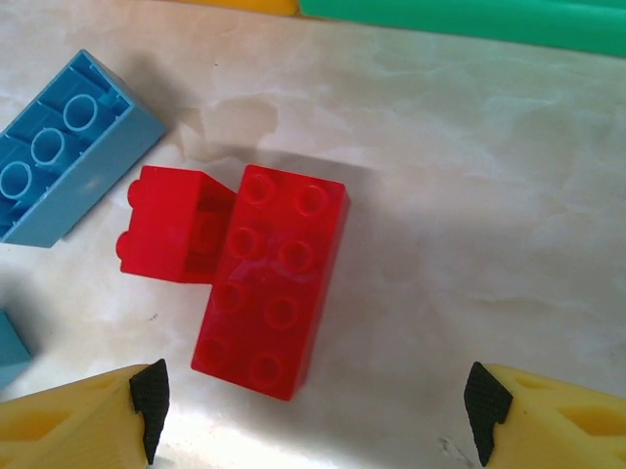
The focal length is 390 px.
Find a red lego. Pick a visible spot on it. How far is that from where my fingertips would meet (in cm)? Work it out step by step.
Where the fingertips would meet: pixel (315, 383), depth ≈ 9.3 cm
Red lego: pixel (266, 302), depth ≈ 10.9 cm
Ahead = object depth − fingertip depth = 10.9 − 9.3 = 1.6 cm
Right of the fingertips ≈ -1.4 cm
Down from the fingertips ≈ -1.7 cm
Distance = √(ahead² + right² + down²) = √(1.6² + (-1.4)² + (-1.7)²) = 2.7 cm
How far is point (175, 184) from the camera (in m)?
0.108
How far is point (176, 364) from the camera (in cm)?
13.3
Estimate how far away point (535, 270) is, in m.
0.116
